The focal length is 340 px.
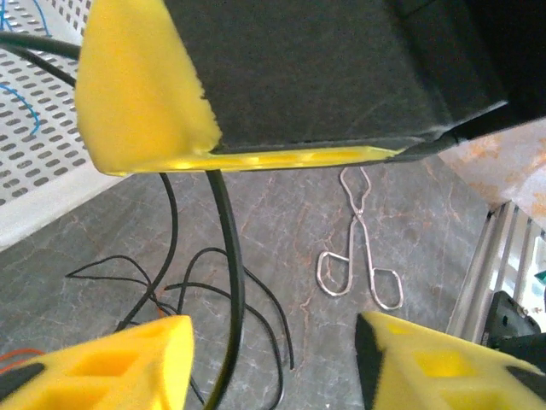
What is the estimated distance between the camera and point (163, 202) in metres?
0.30

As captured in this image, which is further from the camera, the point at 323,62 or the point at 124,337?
the point at 124,337

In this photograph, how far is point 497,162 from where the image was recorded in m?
0.56

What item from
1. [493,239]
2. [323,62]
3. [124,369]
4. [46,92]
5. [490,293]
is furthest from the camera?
[493,239]

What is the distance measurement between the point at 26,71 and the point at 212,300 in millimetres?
259

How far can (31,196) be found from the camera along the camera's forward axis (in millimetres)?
155

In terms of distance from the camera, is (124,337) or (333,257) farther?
(333,257)

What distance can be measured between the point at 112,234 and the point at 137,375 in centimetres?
22.9

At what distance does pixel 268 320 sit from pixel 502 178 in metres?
0.51

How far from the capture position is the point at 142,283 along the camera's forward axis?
25.9 centimetres

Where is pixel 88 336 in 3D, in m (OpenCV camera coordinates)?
(-0.123, 0.089, 0.227)

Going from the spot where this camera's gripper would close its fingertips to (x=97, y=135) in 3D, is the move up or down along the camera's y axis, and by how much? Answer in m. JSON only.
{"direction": "up", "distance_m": 0.049}

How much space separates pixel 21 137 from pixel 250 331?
240mm

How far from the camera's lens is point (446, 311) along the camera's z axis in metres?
0.38

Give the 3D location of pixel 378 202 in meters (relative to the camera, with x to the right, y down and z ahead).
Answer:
(0.138, -0.004, 0.423)

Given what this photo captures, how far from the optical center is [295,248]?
335mm

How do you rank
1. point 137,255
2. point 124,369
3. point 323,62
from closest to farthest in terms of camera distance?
point 323,62 → point 124,369 → point 137,255

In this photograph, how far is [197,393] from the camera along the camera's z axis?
0.776 ft

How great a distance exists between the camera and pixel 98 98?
0.203 feet

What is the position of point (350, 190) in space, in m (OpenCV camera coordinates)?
(0.099, -0.018, 0.410)

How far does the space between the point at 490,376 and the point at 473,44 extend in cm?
5.7

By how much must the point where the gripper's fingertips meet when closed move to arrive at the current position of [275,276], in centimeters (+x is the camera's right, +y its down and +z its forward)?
(0.5, 3.1, 21.8)

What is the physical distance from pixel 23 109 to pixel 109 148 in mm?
281

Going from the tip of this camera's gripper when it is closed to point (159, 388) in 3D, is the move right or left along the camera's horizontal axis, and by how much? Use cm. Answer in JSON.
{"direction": "left", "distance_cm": 2.4}

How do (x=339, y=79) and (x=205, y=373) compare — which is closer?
(x=339, y=79)

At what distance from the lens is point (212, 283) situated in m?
0.28

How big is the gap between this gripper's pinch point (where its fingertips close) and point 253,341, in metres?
0.20
